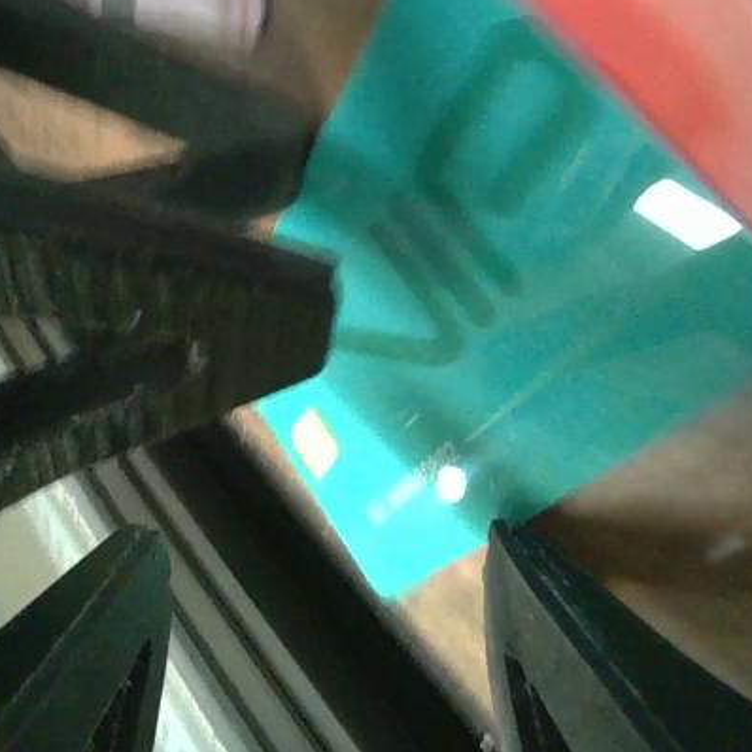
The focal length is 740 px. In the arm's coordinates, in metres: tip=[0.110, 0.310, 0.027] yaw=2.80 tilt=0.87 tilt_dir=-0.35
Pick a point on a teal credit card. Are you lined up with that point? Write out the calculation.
Teal credit card: at (554, 297)
Spot straight below the gripper: (424, 508)
Error right in the picture ~ 0.016 m
Error up in the picture ~ 0.040 m
Picture right, in the arm's axes = (cos(yaw), sin(yaw)) = (cos(2.80), sin(2.80)) = (-0.942, 0.335)
Picture up, in the arm's axes = (-sin(yaw), cos(yaw)) = (-0.335, -0.942)
Move = error right * picture right + error up * picture up = 0.016 * (-0.942, 0.335) + 0.040 * (-0.335, -0.942) = (-0.028, -0.032) m
New position = tip + move = (0.110, 0.310) + (-0.028, -0.032) = (0.082, 0.278) m
Distance to move = sqrt((-0.028)**2 + (-0.032)**2) = 0.043 m
Lined up (within 0.02 m)? 0.043 >= 0.02, so no
